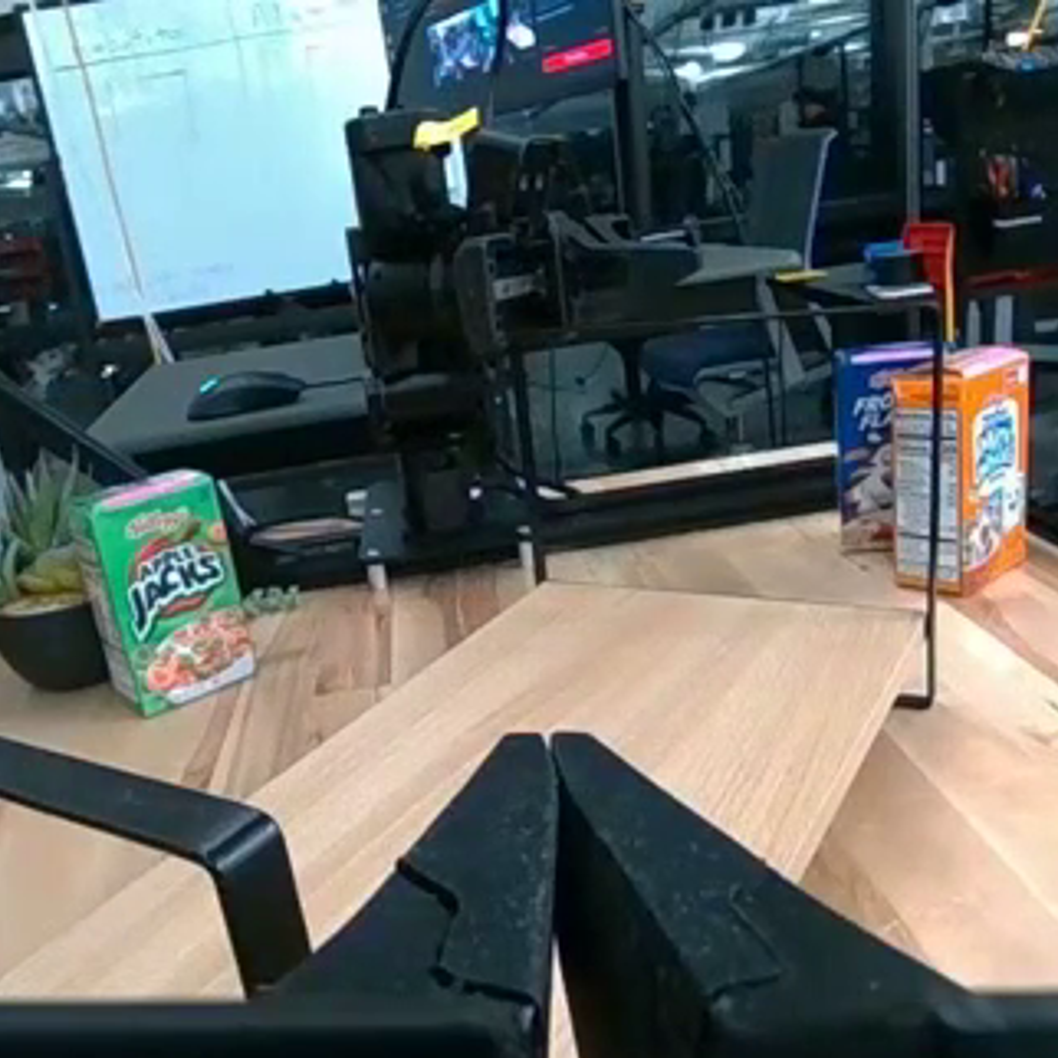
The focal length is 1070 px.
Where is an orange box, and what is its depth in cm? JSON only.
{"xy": [987, 372], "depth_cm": 56.1}
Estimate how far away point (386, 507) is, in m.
0.847
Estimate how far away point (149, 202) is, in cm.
328.0
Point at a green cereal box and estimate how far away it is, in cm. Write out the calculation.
Position in the image: (162, 586)
Opposite edges: (138, 484), (191, 697)
Apparent span = sqrt((191 - 138)^2 + (697 - 484)^2) = 219 px
Physical span ≈ 12.7 cm
Depth = focal length * physical span / apparent span = 1070 * 12.7 / 219 = 62.1 cm
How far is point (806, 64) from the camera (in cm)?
343.8
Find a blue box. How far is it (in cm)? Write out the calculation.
Position in the image: (865, 366)
Opposite edges: (883, 346), (883, 547)
Apparent span = 547 - 346 = 201 px
Physical span ≈ 12.5 cm
Depth = focal length * physical span / apparent span = 1070 * 12.5 / 201 = 66.5 cm
